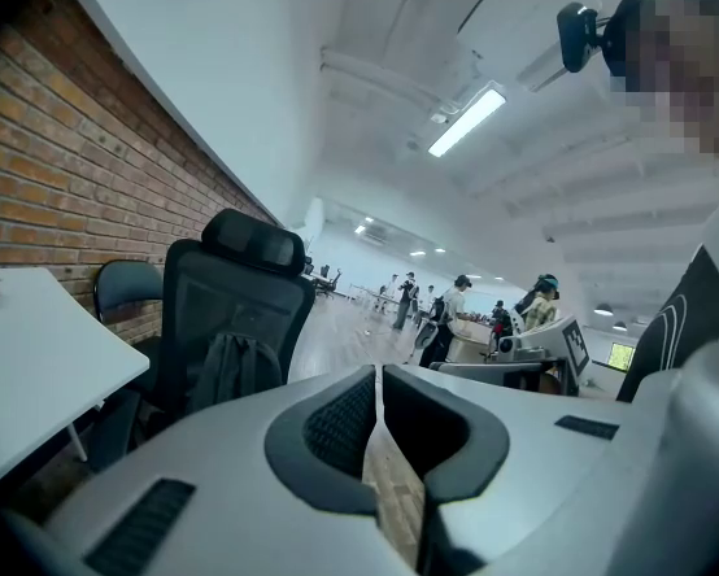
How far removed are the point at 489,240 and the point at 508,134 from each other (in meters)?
2.04

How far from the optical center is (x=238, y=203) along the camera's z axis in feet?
4.51

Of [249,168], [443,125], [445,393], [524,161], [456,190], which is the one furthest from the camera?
[456,190]

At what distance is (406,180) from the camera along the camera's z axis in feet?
9.25

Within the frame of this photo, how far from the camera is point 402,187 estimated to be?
284.3cm

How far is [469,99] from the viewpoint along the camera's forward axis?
1040mm

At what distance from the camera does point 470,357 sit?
2.40m

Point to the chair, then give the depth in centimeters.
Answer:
[238,286], 59.9 centimeters

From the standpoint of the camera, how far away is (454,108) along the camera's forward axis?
1162 millimetres

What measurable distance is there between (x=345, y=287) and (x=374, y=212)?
7.711ft

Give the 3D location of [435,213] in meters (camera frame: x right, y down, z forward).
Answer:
(1.272, -1.252, 2.996)

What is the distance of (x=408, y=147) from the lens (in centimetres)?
220.7

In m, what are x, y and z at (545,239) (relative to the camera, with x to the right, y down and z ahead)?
(3.751, -0.923, 2.904)

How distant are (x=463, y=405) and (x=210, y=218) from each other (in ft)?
5.22

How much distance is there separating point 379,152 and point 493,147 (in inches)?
63.68

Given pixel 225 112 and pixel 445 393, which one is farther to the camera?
pixel 225 112

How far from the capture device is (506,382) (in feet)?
0.44

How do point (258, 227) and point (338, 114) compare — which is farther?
point (338, 114)
